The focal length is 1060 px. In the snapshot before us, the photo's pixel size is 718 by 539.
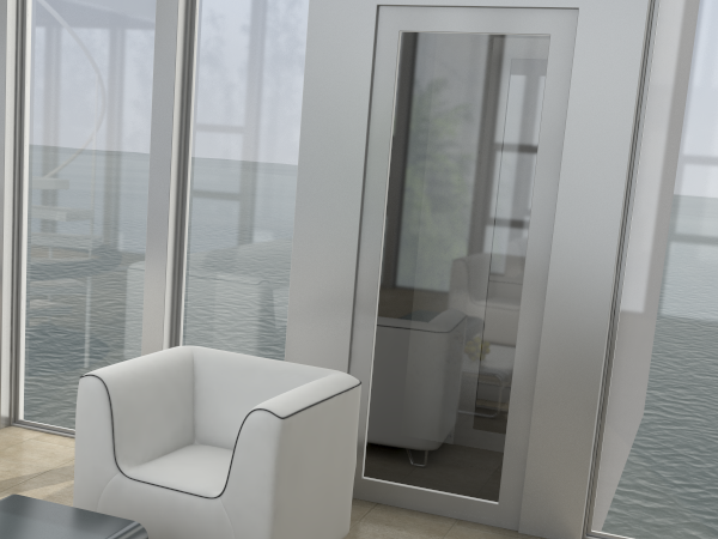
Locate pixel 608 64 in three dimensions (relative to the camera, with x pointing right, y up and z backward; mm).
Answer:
(935, 769, -4155)

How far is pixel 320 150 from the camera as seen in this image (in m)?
4.55

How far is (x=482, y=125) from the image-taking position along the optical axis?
4357 mm

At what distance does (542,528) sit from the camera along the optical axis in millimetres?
4383

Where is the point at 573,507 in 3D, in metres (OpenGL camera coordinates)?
(0.87, -0.97, -4.34)

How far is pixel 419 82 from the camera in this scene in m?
4.42

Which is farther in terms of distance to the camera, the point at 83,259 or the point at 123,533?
the point at 83,259

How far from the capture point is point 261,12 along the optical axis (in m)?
4.70

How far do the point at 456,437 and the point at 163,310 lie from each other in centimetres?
146

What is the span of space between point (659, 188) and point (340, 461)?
5.39 ft

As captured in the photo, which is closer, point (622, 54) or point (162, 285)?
point (622, 54)

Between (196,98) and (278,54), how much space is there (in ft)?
1.44

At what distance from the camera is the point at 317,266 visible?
4601 mm

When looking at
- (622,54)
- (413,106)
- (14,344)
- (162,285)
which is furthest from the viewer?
(14,344)

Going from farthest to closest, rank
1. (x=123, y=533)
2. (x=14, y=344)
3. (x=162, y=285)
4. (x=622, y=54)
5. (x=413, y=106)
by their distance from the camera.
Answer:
1. (x=14, y=344)
2. (x=162, y=285)
3. (x=413, y=106)
4. (x=622, y=54)
5. (x=123, y=533)

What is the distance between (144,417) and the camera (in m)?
3.74

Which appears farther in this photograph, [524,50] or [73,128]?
[73,128]

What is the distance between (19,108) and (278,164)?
139 centimetres

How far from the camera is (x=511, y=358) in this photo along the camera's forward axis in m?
4.40

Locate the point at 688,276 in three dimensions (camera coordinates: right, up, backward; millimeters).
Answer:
(1273, -30, -4235)

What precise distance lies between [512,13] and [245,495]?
7.09 ft

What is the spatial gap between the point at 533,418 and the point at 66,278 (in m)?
2.36

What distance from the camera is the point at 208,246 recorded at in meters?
4.89
